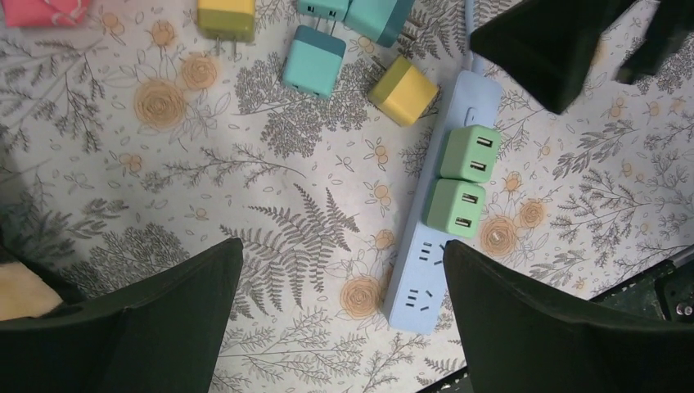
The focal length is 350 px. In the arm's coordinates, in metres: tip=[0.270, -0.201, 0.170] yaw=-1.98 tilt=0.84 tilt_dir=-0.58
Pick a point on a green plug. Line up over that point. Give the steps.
Green plug: pixel (456, 198)
Going straight down, the gripper lands at: (311, 212)
Error right in the image ~ 0.098 m
Error up in the image ~ 0.014 m
Image right, in the arm's axes = (cos(yaw), sin(yaw)) = (cos(-1.98), sin(-1.98)) = (-0.398, -0.917)
Image up, in the arm's axes = (-sin(yaw), cos(yaw)) = (0.917, -0.398)
Move = error right * image right + error up * image up = 0.098 * (-0.398, -0.917) + 0.014 * (0.917, -0.398) = (-0.026, -0.095) m
Goal = tip + move = (0.270, -0.201) + (-0.026, -0.095) = (0.244, -0.296) m
Distance to move = sqrt((-0.026)**2 + (-0.095)**2) = 0.098 m
Already lined up (within 0.02 m)? 0.098 >= 0.02, so no
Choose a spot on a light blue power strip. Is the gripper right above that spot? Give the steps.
Light blue power strip: pixel (470, 101)
Going straight down, the gripper lands at: (311, 212)
Error right in the image ~ 0.133 m
Error up in the image ~ 0.095 m
Image right, in the arm's axes = (cos(yaw), sin(yaw)) = (cos(-1.98), sin(-1.98)) = (-0.398, -0.917)
Image up, in the arm's axes = (-sin(yaw), cos(yaw)) = (0.917, -0.398)
Move = error right * image right + error up * image up = 0.133 * (-0.398, -0.917) + 0.095 * (0.917, -0.398) = (0.034, -0.160) m
Goal = tip + move = (0.270, -0.201) + (0.034, -0.160) = (0.304, -0.361) m
Distance to move = sqrt(0.034**2 + (-0.160)**2) = 0.164 m
Lined up (within 0.02 m)? 0.164 >= 0.02, so no
